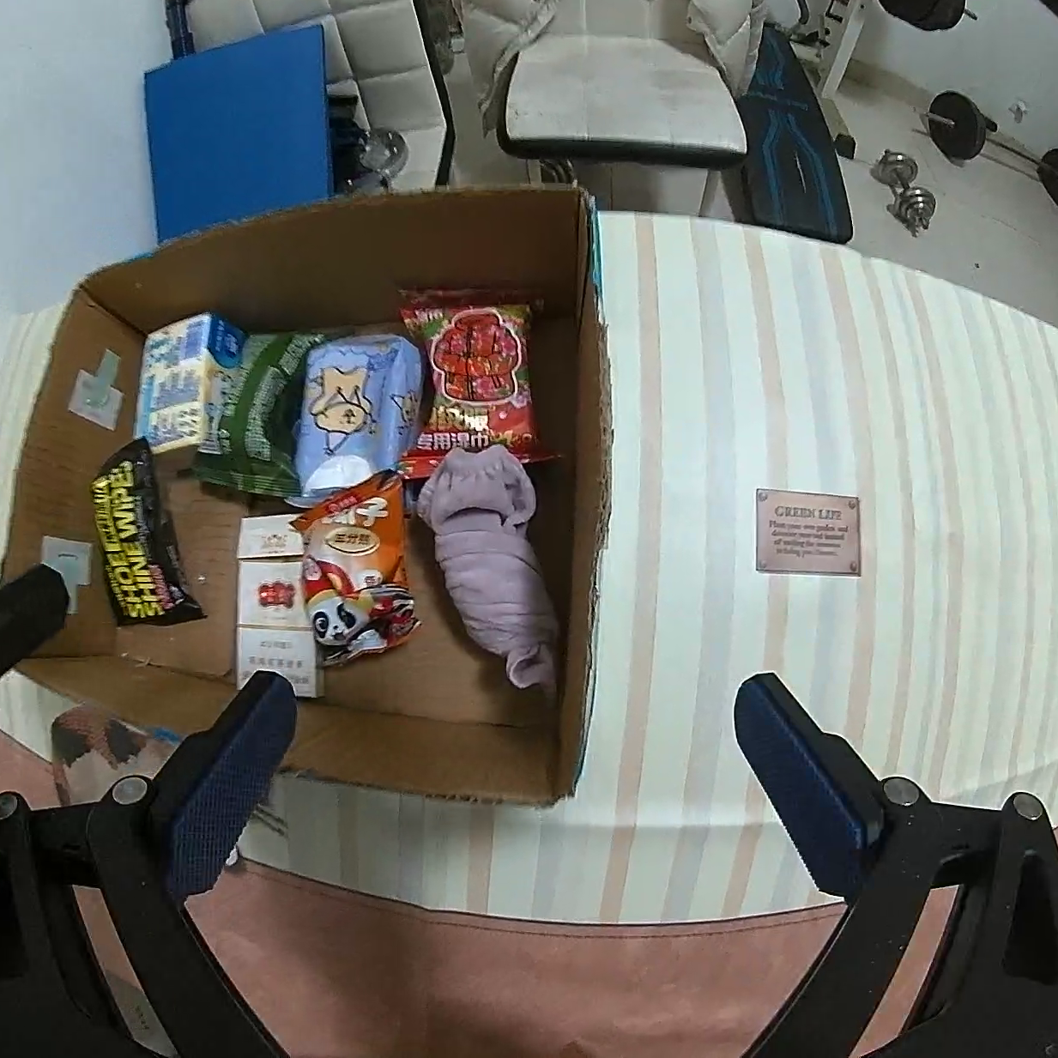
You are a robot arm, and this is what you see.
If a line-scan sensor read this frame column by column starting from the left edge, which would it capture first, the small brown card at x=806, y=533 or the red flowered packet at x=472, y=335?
the red flowered packet
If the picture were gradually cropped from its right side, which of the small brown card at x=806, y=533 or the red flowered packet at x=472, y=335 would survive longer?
the red flowered packet
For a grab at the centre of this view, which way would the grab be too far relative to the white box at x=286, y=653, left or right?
right
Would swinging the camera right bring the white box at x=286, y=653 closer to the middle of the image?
no
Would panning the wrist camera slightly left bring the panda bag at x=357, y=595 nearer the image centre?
yes
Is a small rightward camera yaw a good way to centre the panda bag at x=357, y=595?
no
